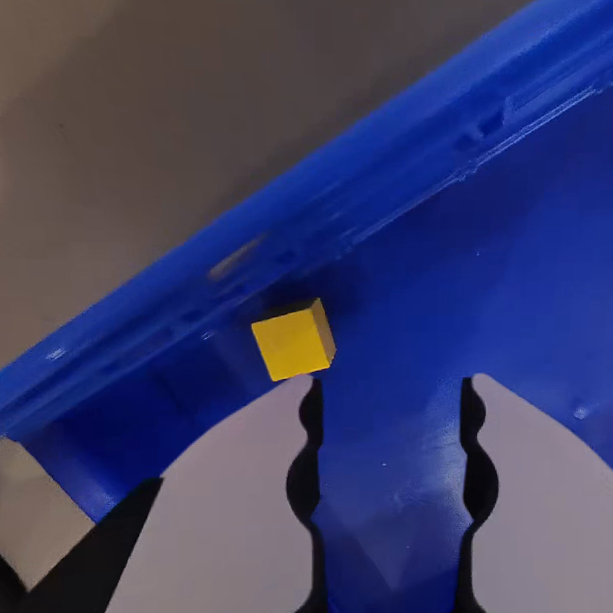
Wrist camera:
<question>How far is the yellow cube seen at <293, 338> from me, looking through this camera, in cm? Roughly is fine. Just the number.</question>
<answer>18</answer>
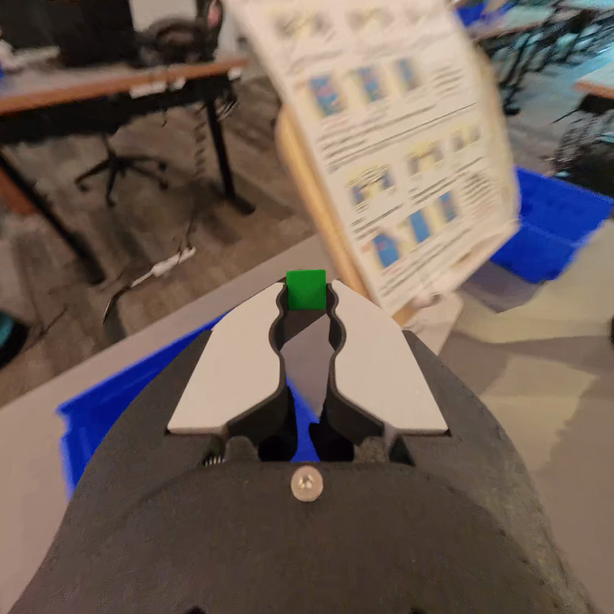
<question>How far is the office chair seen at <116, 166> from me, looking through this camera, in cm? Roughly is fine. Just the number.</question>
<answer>195</answer>
